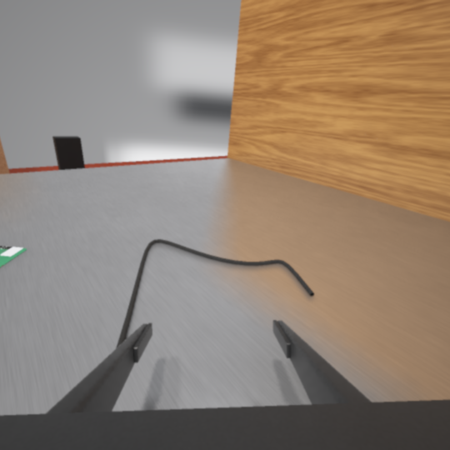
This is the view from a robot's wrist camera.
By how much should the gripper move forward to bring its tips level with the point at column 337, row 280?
12.3 centimetres
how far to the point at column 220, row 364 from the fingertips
4.1 centimetres
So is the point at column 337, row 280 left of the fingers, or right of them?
right
